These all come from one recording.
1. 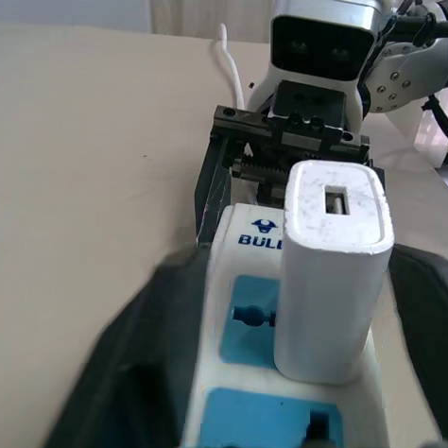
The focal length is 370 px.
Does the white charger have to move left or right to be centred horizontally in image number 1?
left

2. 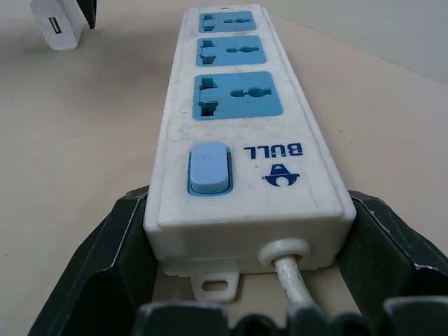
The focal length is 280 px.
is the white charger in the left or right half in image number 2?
left

